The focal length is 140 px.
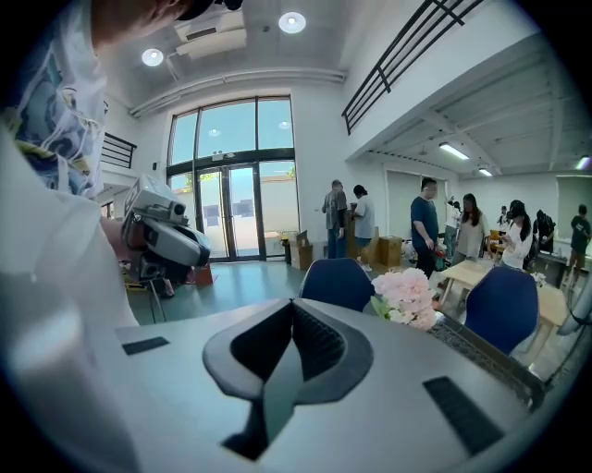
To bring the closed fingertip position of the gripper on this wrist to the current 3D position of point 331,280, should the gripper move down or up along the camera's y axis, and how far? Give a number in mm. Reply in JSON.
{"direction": "down", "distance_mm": 243}

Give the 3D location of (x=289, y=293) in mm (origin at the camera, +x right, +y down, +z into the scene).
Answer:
(-74, 934, 2049)

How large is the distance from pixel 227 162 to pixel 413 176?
5324 millimetres

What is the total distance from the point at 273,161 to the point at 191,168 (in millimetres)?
2198

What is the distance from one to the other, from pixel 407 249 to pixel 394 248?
84.7 cm

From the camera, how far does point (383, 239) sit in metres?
3.197

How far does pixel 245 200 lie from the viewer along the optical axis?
10.904 ft

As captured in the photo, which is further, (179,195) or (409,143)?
(179,195)

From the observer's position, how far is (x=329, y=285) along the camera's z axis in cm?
81.8

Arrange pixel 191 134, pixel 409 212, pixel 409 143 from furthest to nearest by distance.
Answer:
pixel 409 212 > pixel 191 134 > pixel 409 143

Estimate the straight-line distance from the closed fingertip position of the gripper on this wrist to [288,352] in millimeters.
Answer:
1370

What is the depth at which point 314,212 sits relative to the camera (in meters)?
3.283

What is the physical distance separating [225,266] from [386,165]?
16.447ft

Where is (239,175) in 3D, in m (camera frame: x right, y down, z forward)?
(-1.398, -1.454, 3.230)

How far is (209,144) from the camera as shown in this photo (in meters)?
2.985

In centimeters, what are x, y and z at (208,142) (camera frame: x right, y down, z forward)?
(-228.1, -239.1, 297.5)

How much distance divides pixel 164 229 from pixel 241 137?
397.6cm

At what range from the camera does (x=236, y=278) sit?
2577 millimetres

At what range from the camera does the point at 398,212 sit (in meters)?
3.445

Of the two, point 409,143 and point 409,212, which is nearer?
point 409,143

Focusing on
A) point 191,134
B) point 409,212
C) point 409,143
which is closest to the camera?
point 409,143

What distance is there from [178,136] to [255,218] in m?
3.461

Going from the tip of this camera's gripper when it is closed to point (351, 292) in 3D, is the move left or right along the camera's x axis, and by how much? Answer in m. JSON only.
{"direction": "right", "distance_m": 0.356}

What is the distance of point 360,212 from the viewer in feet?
7.738

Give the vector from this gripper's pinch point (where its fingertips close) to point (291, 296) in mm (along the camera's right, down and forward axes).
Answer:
(-37, 893, 1871)

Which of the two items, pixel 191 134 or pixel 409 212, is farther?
pixel 409 212

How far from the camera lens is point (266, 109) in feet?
9.764
